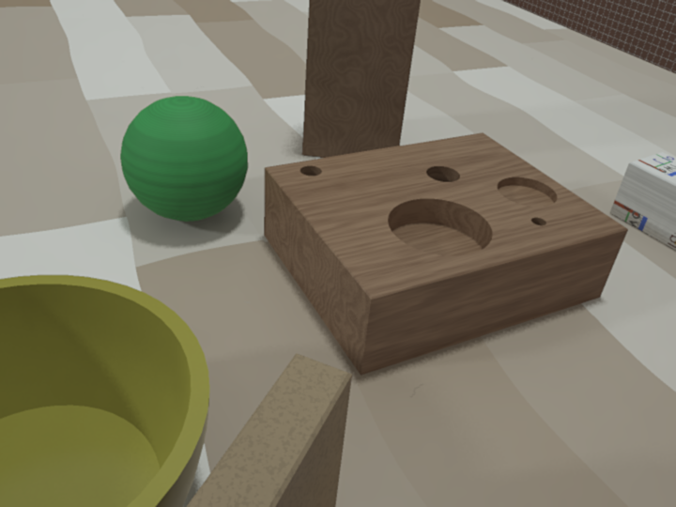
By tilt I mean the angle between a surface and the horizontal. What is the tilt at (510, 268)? 90 deg
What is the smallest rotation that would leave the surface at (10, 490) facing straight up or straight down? 0 deg
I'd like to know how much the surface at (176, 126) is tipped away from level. 36 deg
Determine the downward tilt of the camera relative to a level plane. 35 deg
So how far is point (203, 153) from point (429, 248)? 10 cm
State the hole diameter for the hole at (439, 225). 4 cm
